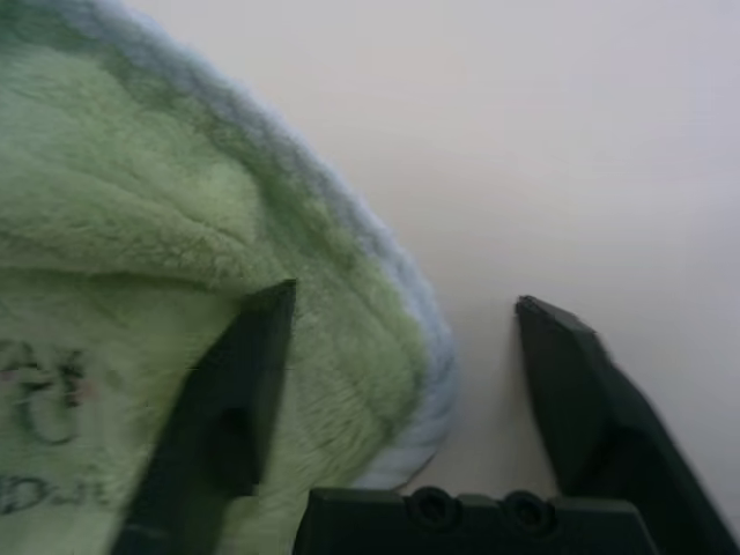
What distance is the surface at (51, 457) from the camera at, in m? ~0.11 m
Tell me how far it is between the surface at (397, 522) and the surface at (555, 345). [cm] ~6 cm
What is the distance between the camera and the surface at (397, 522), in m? ~0.06 m
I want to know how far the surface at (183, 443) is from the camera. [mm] ~69 mm
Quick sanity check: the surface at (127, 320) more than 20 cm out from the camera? no
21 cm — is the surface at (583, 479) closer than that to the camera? yes
